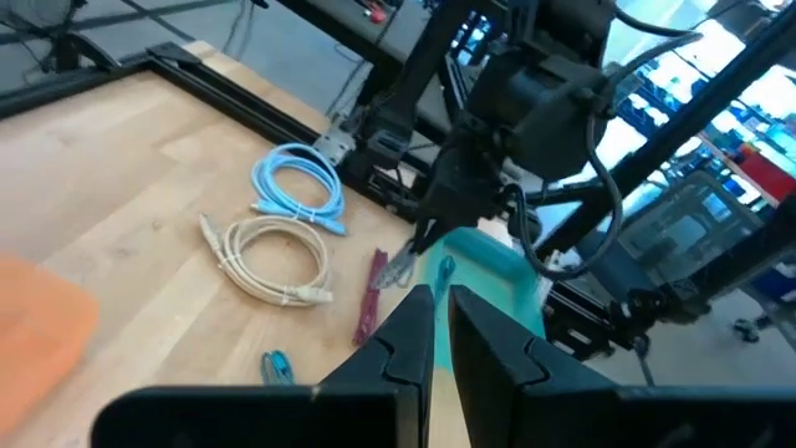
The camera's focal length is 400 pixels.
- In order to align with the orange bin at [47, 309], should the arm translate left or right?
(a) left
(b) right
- a
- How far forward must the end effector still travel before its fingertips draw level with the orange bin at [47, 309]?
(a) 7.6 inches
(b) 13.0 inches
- a
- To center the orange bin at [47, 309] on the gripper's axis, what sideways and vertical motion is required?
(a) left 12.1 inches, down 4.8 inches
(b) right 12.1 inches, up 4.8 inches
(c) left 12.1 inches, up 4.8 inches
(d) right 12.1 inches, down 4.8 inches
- a
